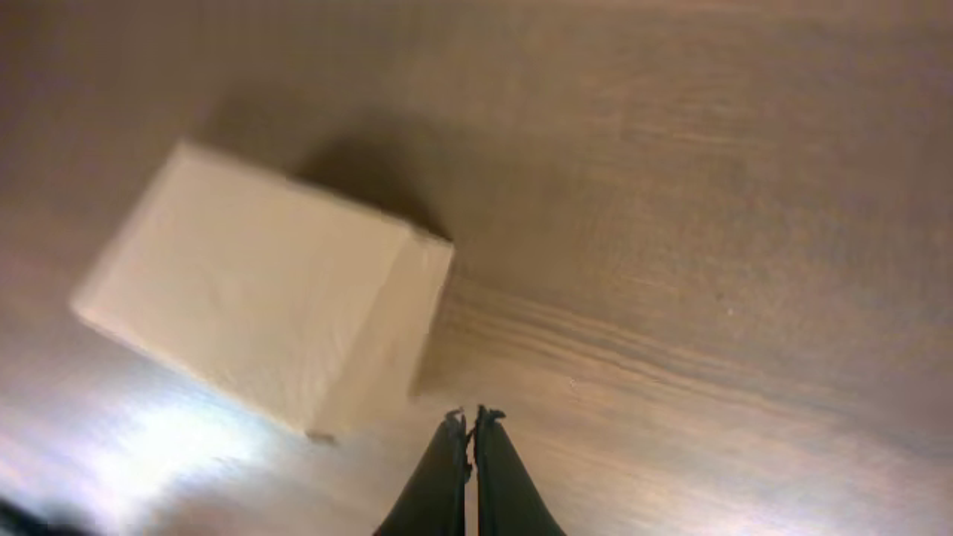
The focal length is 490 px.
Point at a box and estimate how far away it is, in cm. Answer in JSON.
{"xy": [262, 283], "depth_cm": 30.9}
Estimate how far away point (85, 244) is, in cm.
51.6
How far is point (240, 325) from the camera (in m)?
0.302
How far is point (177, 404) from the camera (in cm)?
46.8
